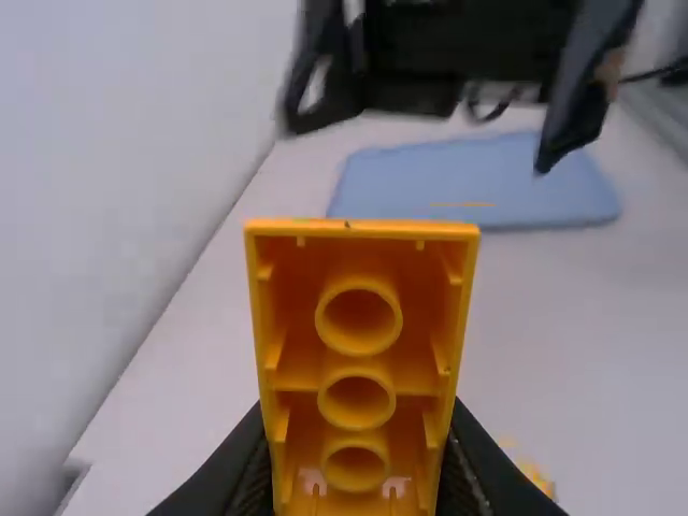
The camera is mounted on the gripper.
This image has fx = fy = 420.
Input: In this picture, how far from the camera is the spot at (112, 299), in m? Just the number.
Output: 0.46
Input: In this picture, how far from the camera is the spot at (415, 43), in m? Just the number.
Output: 0.20
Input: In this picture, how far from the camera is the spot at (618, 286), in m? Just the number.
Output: 0.42
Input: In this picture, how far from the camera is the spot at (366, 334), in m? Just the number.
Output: 0.08
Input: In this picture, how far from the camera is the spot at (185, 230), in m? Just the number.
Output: 0.60
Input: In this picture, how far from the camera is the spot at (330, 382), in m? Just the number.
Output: 0.07
